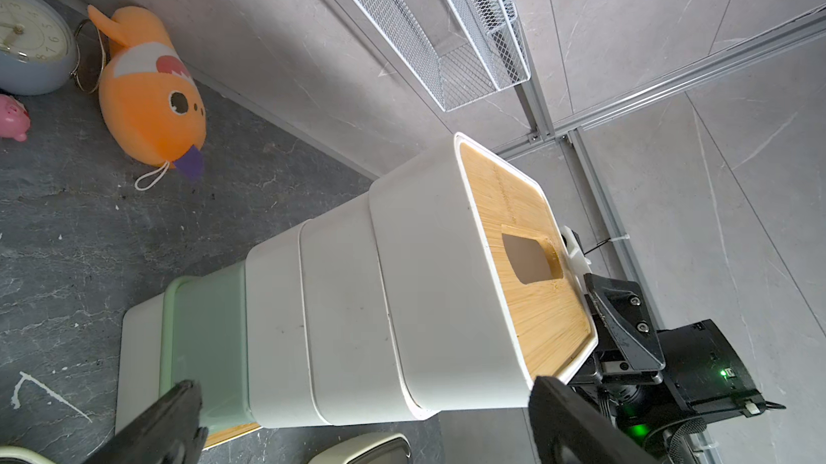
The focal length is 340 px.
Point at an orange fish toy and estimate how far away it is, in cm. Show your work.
Location: (152, 104)
Edge pixels: (139, 7), (161, 175)
Size in pixels = sqrt((161 - 139)**2 + (175 - 7)**2) = 169 px
Actual size ~ 18.6 cm
Distance = focal length * actual size / size in pixels = 340 * 18.6 / 169 = 37.4 cm
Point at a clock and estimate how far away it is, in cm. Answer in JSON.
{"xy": [7, 37], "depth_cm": 29.6}
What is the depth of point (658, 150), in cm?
74.0
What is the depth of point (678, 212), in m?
0.70
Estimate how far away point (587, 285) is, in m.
0.25
